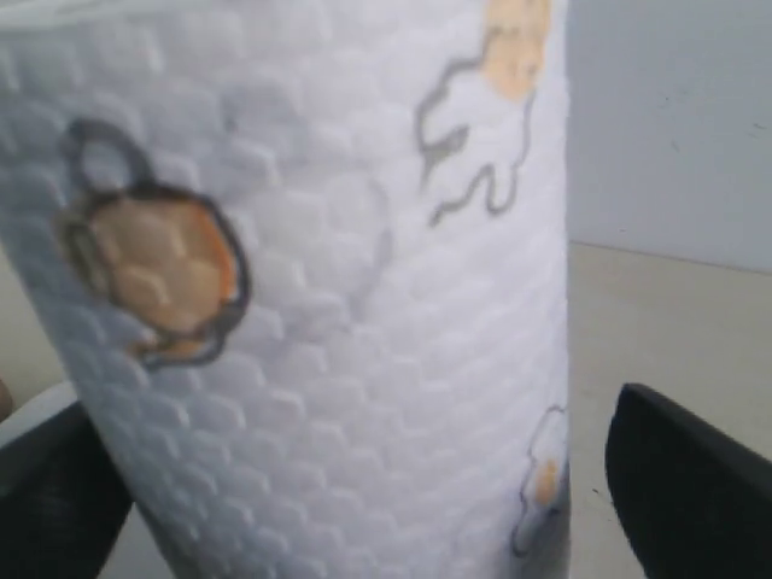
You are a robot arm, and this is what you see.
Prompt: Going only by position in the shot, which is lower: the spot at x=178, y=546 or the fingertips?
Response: the spot at x=178, y=546

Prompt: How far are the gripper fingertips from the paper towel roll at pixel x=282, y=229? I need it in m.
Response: 0.075

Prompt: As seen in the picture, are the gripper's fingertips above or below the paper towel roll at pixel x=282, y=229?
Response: below

